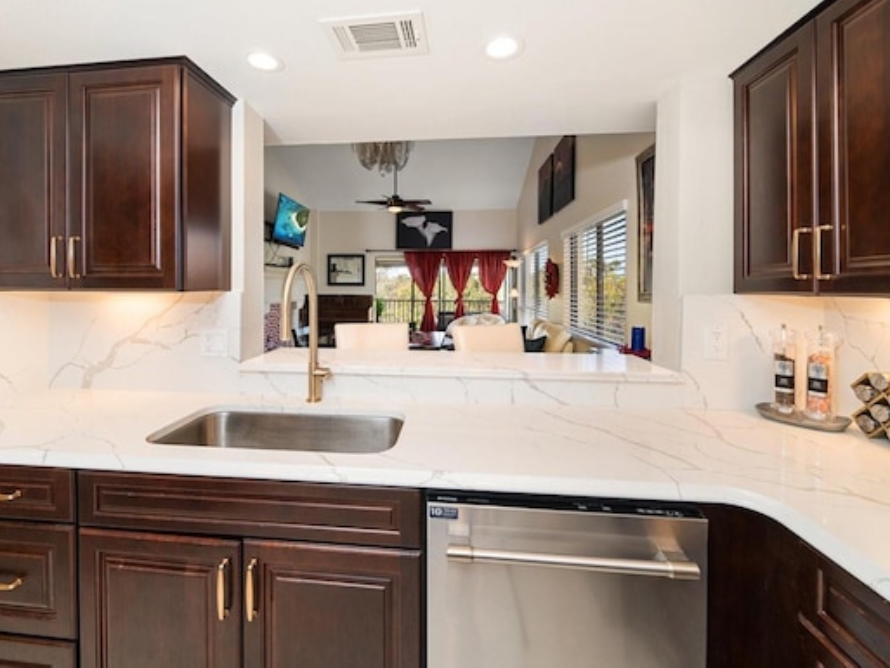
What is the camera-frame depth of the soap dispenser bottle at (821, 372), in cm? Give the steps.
Edges: (821, 326), (818, 420)
Actual size across the view: about 28.5 cm
Size in pixels = sqrt((821 - 818)^2 + (420 - 326)^2) = 94 px
Focal length: about 460 px
Distance from the camera = focal length * actual size / size in pixels = 460 * 28.5 / 94 = 139.5 cm
